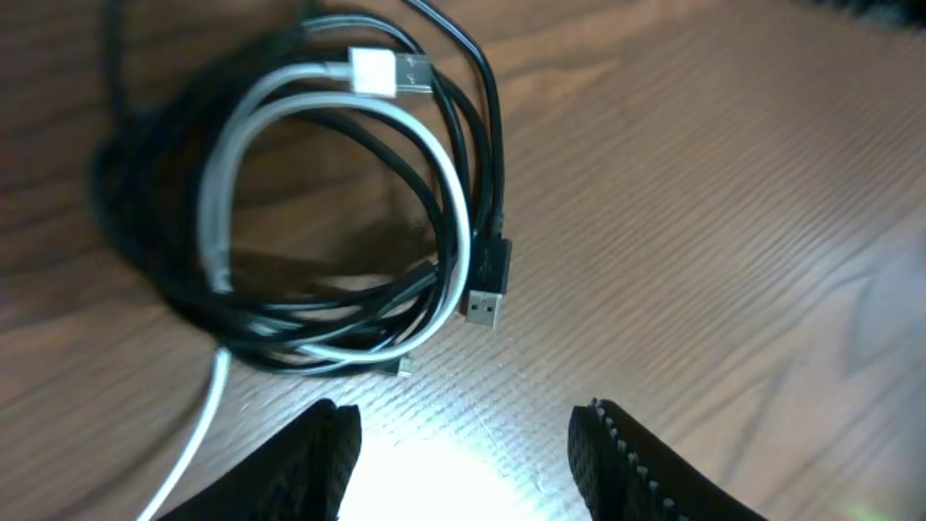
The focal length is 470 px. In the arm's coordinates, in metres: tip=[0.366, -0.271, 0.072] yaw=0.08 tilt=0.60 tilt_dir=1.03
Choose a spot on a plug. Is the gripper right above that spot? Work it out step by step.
Plug: pixel (489, 262)
Where the gripper would land: (385, 361)
Error right in the image ≈ 0.038 m
Error up in the image ≈ 0.035 m
Image right, in the arm's axes = (cos(yaw), sin(yaw)) = (cos(0.08), sin(0.08)) = (0.997, 0.080)
Image up, in the arm's axes = (-sin(yaw), cos(yaw)) = (-0.080, 0.997)
Move = error right × image right + error up × image up = 0.038 × (0.997, 0.080) + 0.035 × (-0.080, 0.997) = (0.035, 0.038) m
New position = tip + move = (0.366, -0.271) + (0.035, 0.038) = (0.401, -0.233) m
Distance to move = √(0.035² + 0.038²) = 0.052 m
Lined up (within 0.02 m)? 0.052 ≥ 0.02, so no
